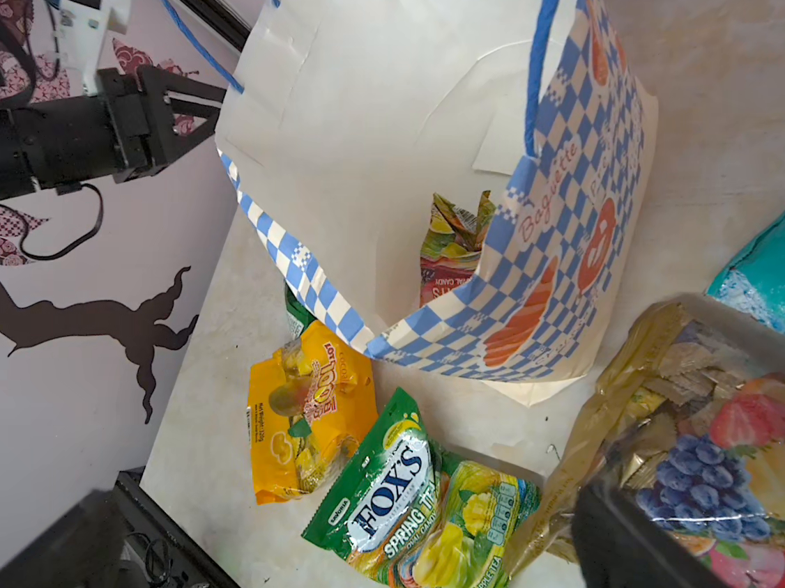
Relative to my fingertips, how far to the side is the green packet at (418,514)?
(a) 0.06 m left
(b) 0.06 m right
(b)
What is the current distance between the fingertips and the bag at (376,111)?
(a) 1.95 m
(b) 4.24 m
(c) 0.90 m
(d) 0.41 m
(d)
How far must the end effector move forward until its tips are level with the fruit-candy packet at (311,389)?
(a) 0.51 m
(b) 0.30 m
(b)
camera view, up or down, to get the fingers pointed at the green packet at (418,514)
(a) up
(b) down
(b)
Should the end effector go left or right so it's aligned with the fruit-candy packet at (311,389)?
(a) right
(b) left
(b)
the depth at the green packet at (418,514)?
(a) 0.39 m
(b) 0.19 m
(a)
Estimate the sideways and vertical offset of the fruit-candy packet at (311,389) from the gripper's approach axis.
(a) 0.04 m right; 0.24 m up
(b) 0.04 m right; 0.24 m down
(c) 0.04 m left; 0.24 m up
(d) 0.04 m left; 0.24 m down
(d)
